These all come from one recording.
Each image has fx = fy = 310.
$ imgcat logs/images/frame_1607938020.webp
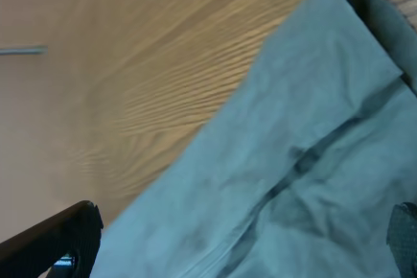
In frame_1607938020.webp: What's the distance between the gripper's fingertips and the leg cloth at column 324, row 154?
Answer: 70 mm
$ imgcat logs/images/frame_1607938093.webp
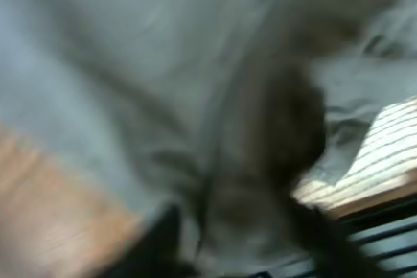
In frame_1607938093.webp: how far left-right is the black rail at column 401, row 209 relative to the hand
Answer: right: 108 mm
